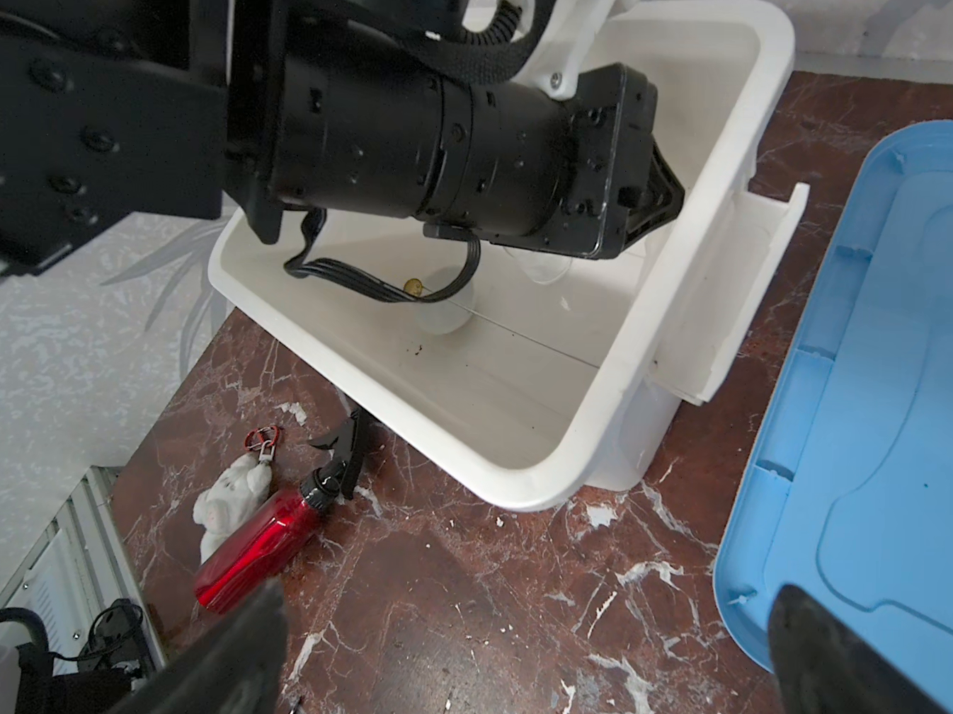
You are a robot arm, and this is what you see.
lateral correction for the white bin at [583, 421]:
right
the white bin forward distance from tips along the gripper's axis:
8.2 centimetres
